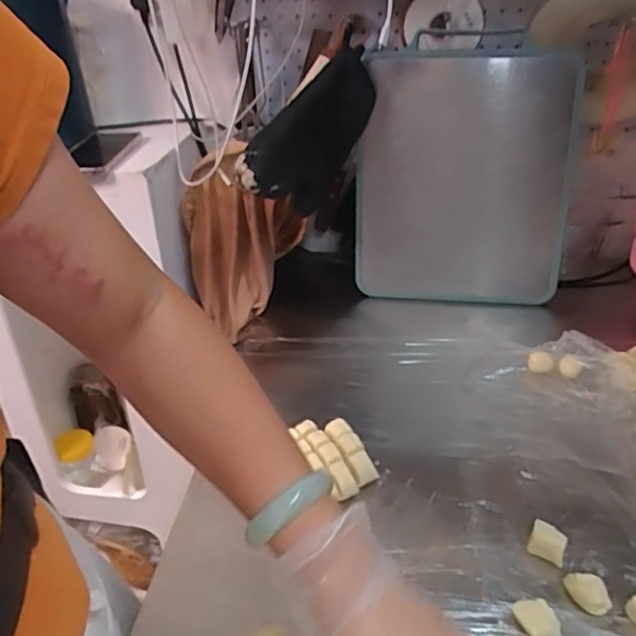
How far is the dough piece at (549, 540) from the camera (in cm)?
50.4
